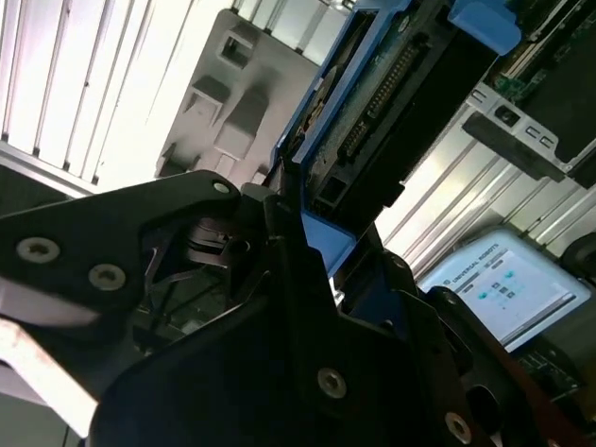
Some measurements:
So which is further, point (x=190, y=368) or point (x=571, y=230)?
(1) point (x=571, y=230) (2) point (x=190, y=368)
1
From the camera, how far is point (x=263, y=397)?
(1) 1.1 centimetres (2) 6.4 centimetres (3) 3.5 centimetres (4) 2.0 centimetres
2
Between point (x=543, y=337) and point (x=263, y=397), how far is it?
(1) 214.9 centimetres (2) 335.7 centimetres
1
